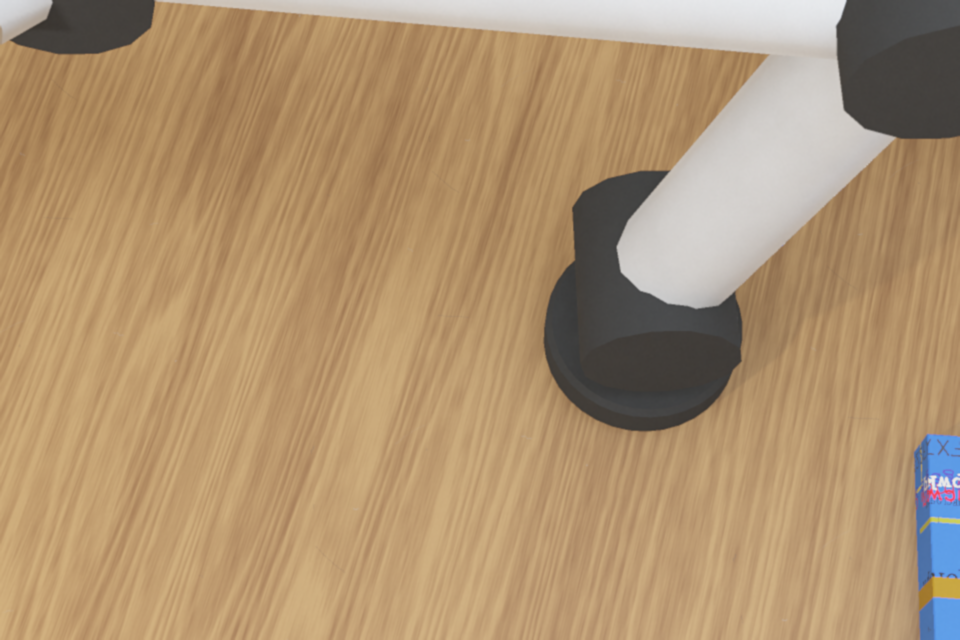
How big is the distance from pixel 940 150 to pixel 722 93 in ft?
0.53

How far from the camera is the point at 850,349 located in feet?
3.97

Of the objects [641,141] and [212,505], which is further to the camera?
[641,141]

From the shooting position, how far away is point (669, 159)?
126.5cm

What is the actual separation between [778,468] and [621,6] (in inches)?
16.92

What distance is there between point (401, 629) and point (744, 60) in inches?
19.22

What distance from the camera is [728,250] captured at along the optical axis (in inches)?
39.12

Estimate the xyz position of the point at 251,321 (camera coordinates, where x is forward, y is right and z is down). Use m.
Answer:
(1.207, -0.155, 0.001)

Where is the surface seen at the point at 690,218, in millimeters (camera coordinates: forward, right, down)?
(994, 118, -57)

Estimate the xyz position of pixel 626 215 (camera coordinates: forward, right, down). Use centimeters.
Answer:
(108.8, 9.0, -6.4)

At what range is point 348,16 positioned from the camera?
92.4 centimetres

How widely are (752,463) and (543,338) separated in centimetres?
16.3

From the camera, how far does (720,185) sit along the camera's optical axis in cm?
95.8

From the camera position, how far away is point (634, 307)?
106.3 cm

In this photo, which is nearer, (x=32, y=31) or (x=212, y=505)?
(x=32, y=31)

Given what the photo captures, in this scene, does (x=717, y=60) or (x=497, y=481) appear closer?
(x=497, y=481)

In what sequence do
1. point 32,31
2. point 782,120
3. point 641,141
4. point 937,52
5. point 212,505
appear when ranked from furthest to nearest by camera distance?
point 641,141 > point 212,505 > point 32,31 > point 782,120 > point 937,52

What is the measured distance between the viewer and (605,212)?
1.10 metres

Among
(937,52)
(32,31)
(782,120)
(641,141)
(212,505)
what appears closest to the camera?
(937,52)

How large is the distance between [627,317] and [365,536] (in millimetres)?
232

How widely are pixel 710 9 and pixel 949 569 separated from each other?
451mm

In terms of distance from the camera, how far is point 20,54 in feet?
4.23

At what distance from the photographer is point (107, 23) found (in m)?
0.98
